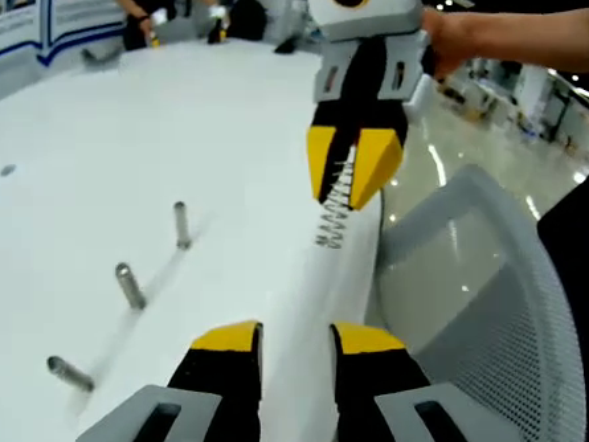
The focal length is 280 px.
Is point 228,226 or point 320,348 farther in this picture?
point 228,226

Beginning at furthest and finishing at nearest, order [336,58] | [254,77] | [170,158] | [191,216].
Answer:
[254,77] > [170,158] > [191,216] > [336,58]

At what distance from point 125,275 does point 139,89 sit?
0.646 metres

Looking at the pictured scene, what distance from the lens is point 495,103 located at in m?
4.127

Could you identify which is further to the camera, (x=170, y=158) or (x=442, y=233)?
(x=170, y=158)

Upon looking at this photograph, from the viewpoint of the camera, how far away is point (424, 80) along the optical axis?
144 mm

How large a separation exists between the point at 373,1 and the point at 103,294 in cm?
33.5

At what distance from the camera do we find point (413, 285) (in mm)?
299

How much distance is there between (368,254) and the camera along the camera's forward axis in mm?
342

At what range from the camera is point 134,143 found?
0.423 m

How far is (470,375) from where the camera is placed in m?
0.170

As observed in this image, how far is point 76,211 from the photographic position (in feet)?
0.943

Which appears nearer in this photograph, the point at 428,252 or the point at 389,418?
the point at 389,418

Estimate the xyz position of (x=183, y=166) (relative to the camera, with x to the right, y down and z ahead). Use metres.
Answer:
(-0.172, -0.082, 0.403)

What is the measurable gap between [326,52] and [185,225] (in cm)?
21.1

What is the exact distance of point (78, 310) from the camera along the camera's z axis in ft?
0.669

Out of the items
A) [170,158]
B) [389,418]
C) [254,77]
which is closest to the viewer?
[389,418]

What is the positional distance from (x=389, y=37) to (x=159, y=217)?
0.310 m

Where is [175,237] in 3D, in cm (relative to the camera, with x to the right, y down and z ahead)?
(-13.6, 2.1, 30.2)

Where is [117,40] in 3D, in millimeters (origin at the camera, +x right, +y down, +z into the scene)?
(-1626, -1589, 1774)

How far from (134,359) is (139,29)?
1.529 meters

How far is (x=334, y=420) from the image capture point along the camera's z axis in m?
0.191

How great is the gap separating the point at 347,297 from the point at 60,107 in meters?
0.766
